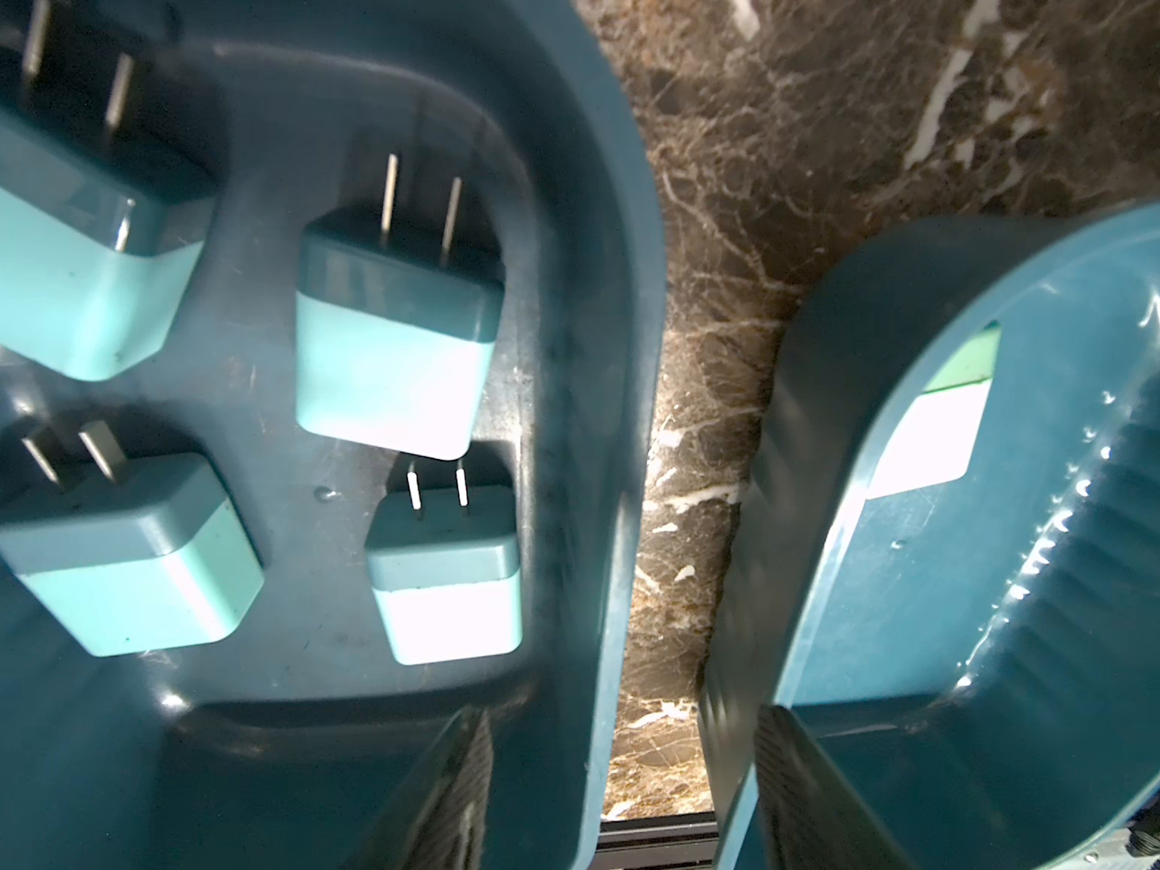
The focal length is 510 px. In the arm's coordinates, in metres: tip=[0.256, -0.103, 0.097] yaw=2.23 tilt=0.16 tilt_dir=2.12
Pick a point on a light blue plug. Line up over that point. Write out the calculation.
Light blue plug: pixel (125, 546)
Spot straight below the gripper: (605, 653)
Offset right in the picture ≈ -0.113 m
Offset up in the picture ≈ 0.011 m
Picture right, in the arm's axes = (cos(yaw), sin(yaw)) = (cos(2.23), sin(2.23)) = (-0.612, 0.790)
Picture up, in the arm's axes = (-sin(yaw), cos(yaw)) = (-0.790, -0.612)
Move = offset right × picture right + offset up × picture up = -0.113 × (-0.612, 0.790) + 0.011 × (-0.790, -0.612) = (0.060, -0.096) m
Target = tip + move = (0.256, -0.103) + (0.060, -0.096) = (0.316, -0.199) m
Distance to move = √(0.060² + (-0.096)²) = 0.113 m
Lined up already (within 0.02 m)? 0.113 ≥ 0.02, so no
